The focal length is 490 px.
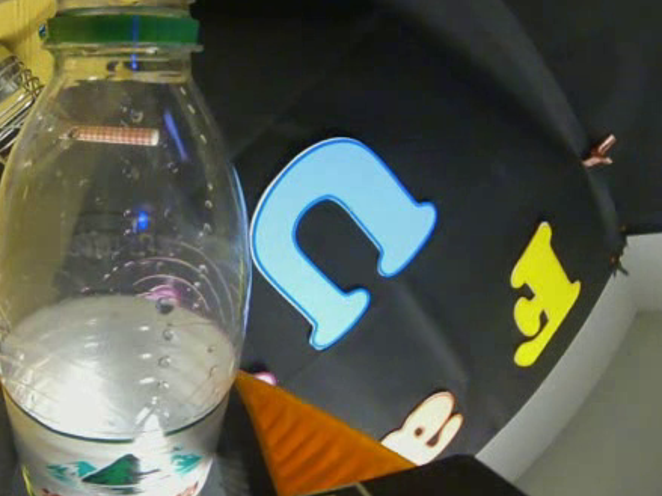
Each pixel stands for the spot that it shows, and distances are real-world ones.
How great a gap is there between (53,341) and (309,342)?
2.289 feet

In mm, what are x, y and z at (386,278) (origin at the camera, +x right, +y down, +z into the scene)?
(97, 59, 839)

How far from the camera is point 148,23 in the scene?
0.07 metres

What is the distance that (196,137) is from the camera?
91 millimetres

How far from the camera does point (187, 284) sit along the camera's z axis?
0.09m

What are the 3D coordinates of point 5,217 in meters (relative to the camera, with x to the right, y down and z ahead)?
(-0.063, -0.005, 0.082)

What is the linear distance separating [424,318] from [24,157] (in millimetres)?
867

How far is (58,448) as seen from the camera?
9.5 cm

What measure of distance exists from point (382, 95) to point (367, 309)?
408 mm

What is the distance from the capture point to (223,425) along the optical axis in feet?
0.41

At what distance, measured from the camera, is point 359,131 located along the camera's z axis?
2.622ft

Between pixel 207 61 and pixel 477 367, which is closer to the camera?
pixel 207 61

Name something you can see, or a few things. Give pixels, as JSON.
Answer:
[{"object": "uncapped clear plastic bottle", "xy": [116, 272]}]

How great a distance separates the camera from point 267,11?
2.365ft

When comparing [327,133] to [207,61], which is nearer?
[207,61]

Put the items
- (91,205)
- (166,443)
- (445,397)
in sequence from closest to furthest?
(91,205) → (166,443) → (445,397)

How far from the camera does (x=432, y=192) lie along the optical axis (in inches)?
34.80

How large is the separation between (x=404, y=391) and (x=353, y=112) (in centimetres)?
57.2
